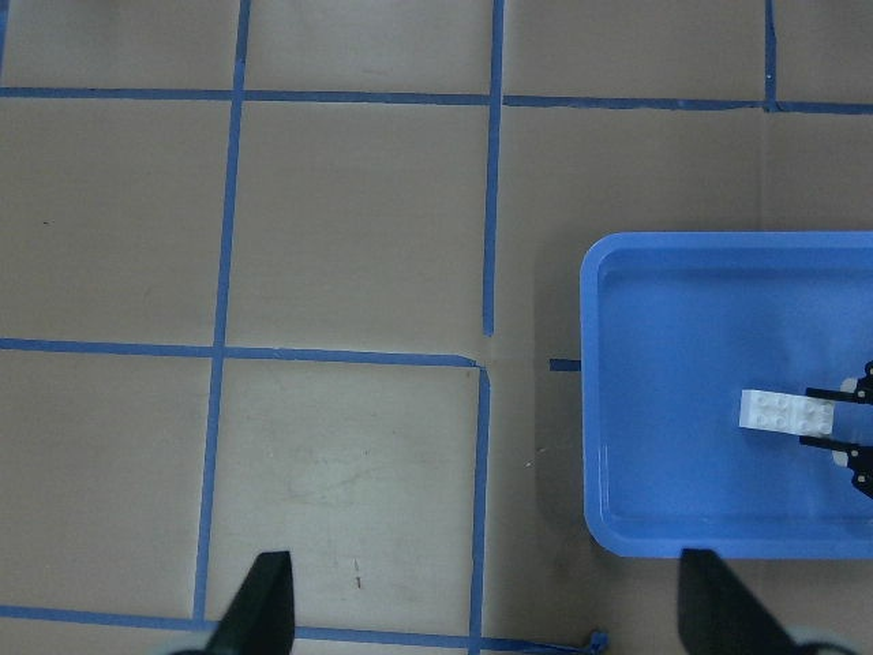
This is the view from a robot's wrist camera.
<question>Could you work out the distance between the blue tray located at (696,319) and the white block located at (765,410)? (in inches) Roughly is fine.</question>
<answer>4 in</answer>
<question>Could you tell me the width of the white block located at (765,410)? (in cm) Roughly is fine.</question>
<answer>3 cm</answer>
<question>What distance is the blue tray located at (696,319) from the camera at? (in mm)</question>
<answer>549 mm</answer>
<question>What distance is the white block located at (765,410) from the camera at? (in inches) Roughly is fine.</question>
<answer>21 in</answer>
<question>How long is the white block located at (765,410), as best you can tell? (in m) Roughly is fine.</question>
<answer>0.07 m</answer>
